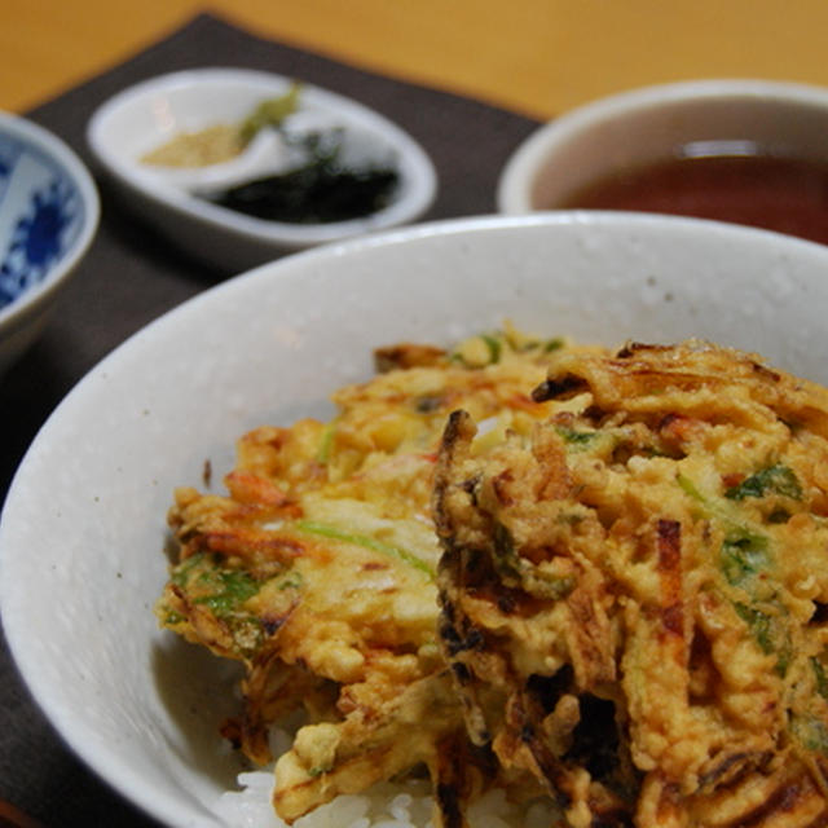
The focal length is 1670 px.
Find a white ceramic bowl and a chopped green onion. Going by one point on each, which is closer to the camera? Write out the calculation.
White ceramic bowl: pixel (232, 105), depth: about 48.5 cm
Chopped green onion: pixel (365, 544), depth: about 28.4 cm
Depths: 28.4 < 48.5
Closer: chopped green onion
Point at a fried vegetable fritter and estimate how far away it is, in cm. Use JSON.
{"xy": [347, 573], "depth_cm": 28.0}
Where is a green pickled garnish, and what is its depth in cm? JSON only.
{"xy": [269, 113], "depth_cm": 47.6}
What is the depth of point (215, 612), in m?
0.281
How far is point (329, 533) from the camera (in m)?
0.286
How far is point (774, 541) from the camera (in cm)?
26.0
